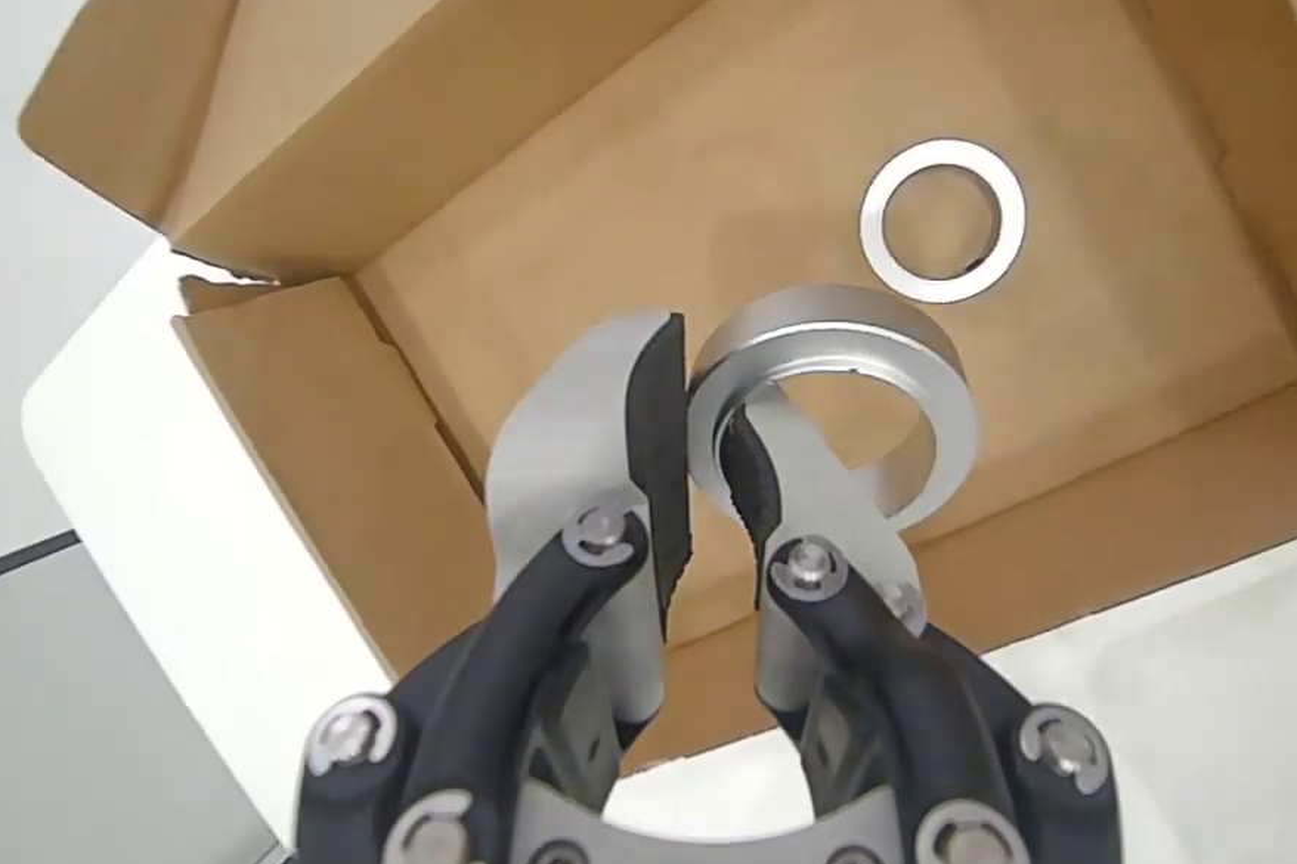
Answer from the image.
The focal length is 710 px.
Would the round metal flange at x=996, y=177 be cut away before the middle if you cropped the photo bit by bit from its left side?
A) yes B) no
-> B
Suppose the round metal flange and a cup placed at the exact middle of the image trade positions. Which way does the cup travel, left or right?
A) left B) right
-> B
